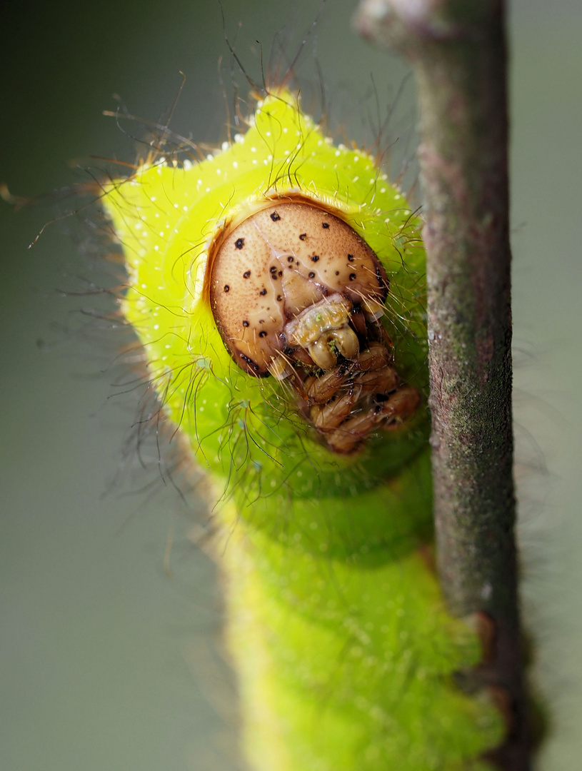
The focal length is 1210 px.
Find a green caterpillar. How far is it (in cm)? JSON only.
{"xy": [306, 441], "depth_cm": 3.6}
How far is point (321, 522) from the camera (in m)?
0.04
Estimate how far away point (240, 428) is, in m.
0.04
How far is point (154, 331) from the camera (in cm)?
3.5
